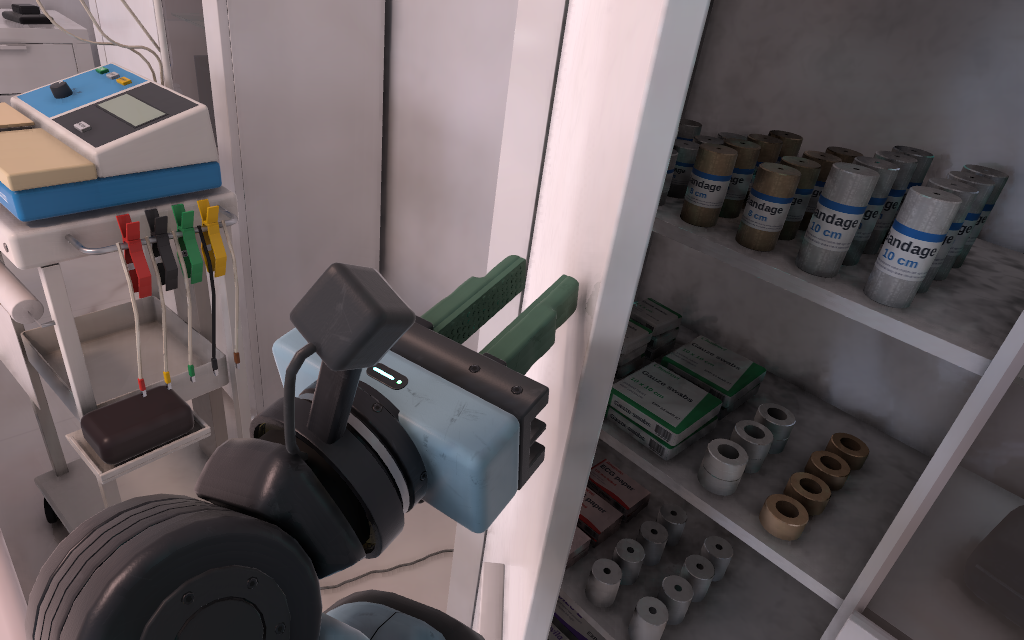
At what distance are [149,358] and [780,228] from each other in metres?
1.277

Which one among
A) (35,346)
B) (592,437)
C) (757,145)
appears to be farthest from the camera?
(35,346)

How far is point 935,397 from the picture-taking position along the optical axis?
85.3cm

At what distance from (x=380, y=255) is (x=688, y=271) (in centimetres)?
103.3

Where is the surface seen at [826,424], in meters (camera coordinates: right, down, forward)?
(0.453, 0.151, 0.913)

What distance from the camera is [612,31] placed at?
34.0 cm

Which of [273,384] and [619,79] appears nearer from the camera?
[619,79]

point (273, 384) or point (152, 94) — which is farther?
point (273, 384)

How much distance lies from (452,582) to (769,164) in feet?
3.067

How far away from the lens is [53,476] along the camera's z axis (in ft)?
4.770

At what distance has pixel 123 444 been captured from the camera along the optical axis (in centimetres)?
102.7

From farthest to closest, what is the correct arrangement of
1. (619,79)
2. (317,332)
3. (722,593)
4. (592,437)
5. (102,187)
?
(722,593), (102,187), (592,437), (619,79), (317,332)

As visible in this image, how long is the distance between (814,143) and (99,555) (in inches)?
36.61

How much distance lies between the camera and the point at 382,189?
1741 millimetres

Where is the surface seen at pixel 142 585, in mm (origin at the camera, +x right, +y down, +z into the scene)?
(-97, 69, 166)

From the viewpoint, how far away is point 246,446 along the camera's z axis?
22.1 cm

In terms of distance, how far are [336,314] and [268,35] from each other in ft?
4.521

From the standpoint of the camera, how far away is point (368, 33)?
1.484 m

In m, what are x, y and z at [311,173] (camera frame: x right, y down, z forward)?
(-0.489, -0.357, 1.544)

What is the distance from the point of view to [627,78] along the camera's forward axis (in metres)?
0.281

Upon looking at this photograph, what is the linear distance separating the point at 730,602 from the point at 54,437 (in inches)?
56.65

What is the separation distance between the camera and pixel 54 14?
102.69 inches

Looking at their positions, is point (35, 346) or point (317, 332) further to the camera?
point (35, 346)
